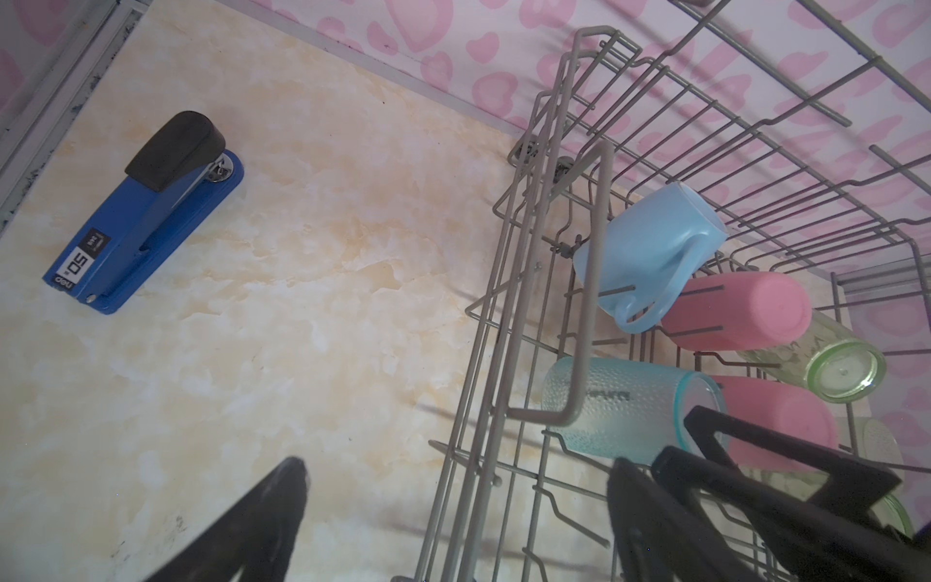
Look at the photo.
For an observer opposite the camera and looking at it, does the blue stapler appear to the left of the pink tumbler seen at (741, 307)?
no
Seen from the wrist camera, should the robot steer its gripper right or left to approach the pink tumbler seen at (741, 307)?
right
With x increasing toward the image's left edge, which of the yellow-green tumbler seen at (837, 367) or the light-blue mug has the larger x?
the light-blue mug
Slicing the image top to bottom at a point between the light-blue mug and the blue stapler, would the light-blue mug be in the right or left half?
right
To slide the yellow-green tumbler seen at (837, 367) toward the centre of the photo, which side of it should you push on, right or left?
right
